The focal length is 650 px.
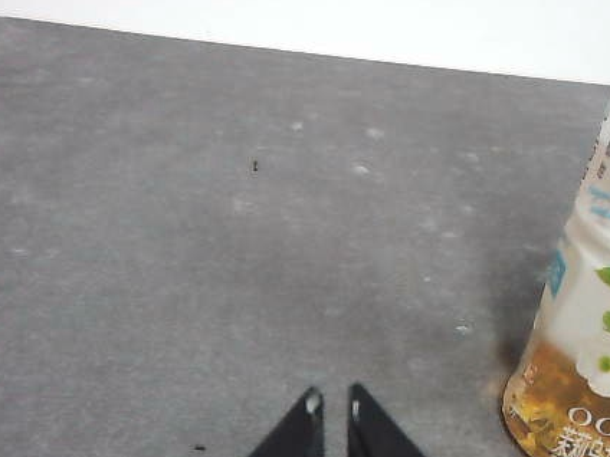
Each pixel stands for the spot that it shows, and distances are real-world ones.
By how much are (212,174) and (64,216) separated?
10.1 cm

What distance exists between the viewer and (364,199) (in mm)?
436

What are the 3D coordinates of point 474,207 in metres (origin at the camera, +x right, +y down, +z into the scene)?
(0.116, -0.014, 0.442)

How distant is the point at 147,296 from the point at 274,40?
17.14 inches

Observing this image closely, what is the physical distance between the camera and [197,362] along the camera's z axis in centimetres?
29.2

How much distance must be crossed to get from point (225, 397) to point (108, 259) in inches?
4.61

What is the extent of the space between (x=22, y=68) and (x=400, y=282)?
39.7 cm

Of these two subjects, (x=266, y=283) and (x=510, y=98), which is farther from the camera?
(x=510, y=98)

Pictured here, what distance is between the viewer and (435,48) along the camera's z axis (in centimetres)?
69.8

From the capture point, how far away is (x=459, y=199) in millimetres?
450

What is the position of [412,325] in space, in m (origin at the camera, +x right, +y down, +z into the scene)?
(0.054, 0.049, 0.328)

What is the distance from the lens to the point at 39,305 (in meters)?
0.316

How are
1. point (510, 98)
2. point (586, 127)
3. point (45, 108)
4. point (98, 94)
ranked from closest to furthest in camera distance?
point (45, 108) → point (98, 94) → point (586, 127) → point (510, 98)

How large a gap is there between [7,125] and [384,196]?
0.269 m

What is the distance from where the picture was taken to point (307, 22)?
68.4cm

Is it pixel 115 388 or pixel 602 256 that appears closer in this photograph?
pixel 602 256

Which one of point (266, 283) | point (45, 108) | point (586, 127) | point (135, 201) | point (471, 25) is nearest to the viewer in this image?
point (266, 283)

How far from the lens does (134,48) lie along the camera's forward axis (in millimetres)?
653

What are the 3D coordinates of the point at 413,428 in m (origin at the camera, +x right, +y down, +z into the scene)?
(0.045, 0.084, 0.269)

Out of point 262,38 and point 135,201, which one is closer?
point 135,201

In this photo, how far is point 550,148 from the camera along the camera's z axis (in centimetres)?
54.3

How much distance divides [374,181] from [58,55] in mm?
335

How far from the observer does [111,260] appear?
1.151ft
